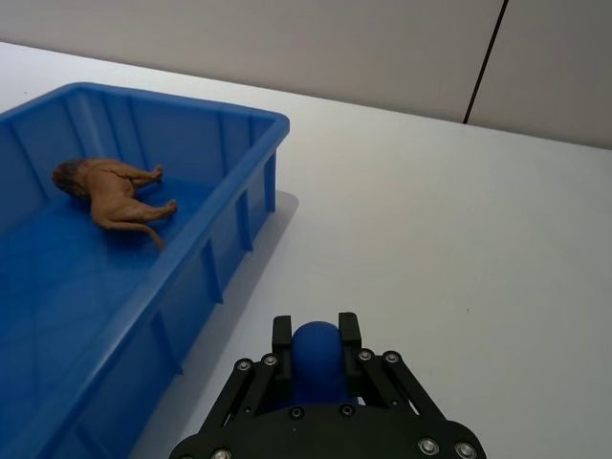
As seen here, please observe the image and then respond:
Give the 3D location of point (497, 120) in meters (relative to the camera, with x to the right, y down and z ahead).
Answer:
(0.226, -0.128, 0.438)

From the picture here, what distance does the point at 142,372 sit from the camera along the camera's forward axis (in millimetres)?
153

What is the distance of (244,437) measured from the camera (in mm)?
102

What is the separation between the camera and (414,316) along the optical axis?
0.759ft

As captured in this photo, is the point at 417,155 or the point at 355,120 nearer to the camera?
the point at 417,155

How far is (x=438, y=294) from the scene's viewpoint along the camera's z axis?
9.66 inches

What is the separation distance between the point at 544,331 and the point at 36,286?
1.014 feet

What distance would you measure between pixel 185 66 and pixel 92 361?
485mm

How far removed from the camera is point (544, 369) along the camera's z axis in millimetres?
206

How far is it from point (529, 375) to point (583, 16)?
0.354 metres

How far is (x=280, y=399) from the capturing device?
0.144 meters

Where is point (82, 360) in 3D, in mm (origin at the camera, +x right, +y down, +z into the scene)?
(-70, 41, 117)

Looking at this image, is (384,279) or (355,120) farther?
(355,120)

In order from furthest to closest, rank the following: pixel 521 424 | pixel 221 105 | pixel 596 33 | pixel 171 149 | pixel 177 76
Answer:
pixel 177 76 > pixel 596 33 > pixel 171 149 > pixel 221 105 > pixel 521 424

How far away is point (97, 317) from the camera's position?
212mm

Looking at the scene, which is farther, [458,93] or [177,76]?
[177,76]

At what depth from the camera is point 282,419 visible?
108 millimetres

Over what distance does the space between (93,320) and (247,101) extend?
0.319 metres

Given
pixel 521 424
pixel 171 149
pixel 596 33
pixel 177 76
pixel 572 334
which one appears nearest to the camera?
pixel 521 424

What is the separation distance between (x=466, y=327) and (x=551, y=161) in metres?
0.253

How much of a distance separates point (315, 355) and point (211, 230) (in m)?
0.074

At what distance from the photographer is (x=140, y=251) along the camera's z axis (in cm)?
25.1

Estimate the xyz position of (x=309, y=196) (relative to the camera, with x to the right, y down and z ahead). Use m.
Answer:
(0.004, -0.028, 0.315)
